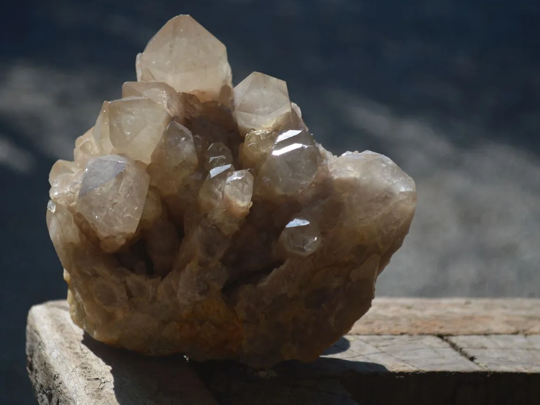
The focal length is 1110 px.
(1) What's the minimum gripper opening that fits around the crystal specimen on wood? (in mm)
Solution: 120
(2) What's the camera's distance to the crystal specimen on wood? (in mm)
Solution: 381
